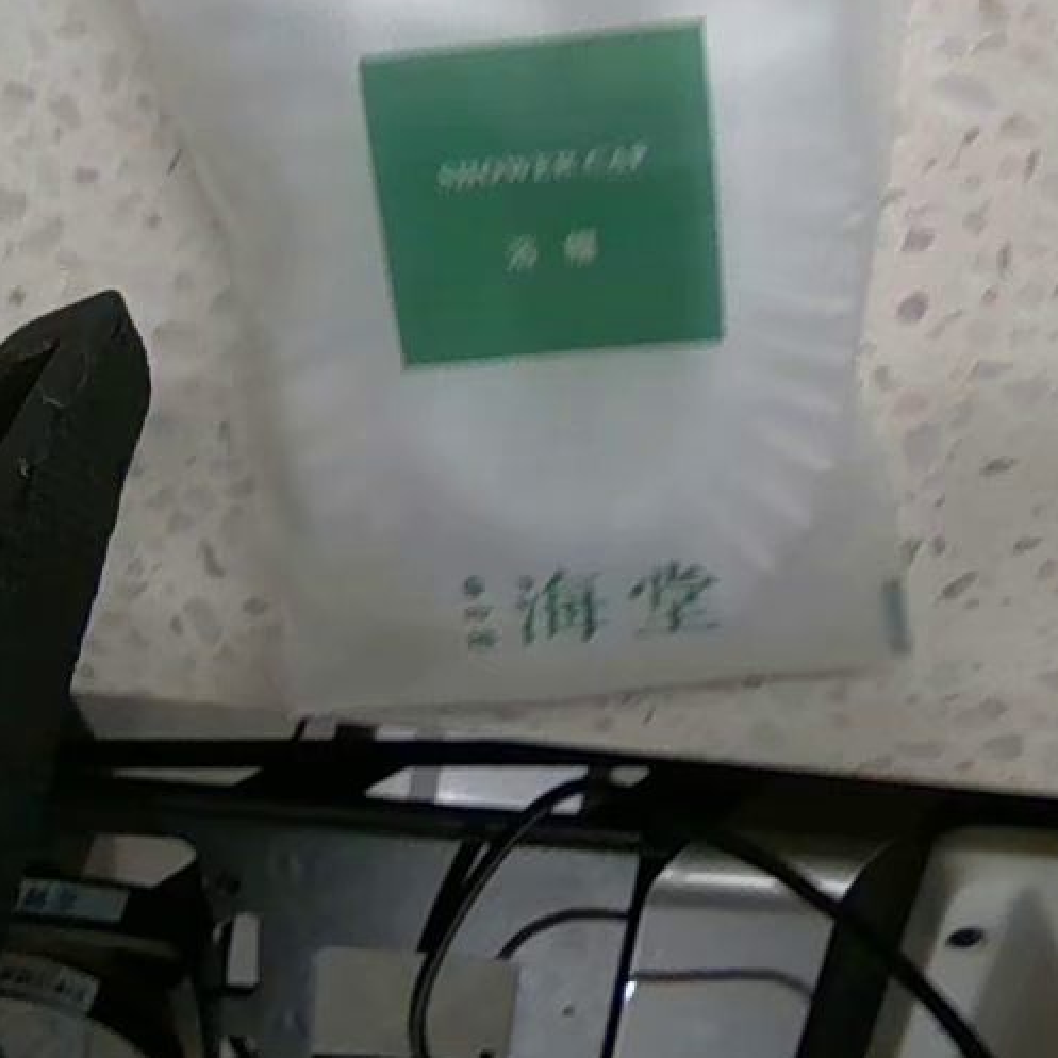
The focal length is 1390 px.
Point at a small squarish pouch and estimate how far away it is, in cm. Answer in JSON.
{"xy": [537, 490], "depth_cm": 13.3}
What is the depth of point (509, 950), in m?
0.375
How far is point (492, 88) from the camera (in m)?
0.117
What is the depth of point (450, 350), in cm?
12.6
